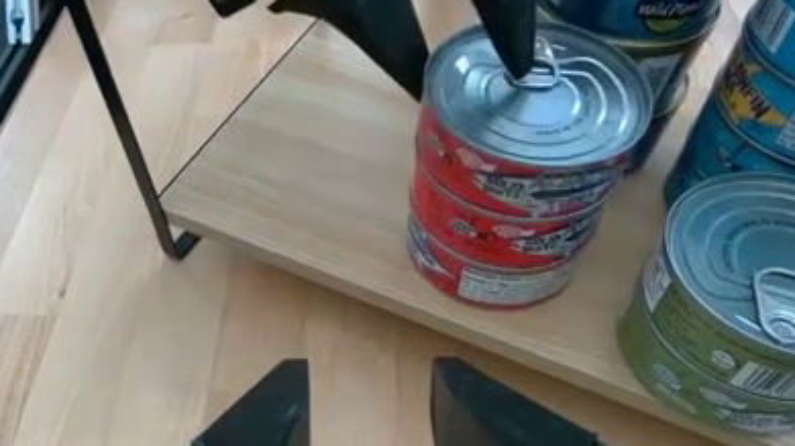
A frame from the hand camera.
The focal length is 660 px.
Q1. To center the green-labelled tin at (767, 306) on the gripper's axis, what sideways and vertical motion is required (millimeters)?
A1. Shift 150 millimeters to the right and 34 millimeters down.

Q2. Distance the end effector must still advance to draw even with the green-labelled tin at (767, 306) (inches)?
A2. Looks like 4.4 inches.

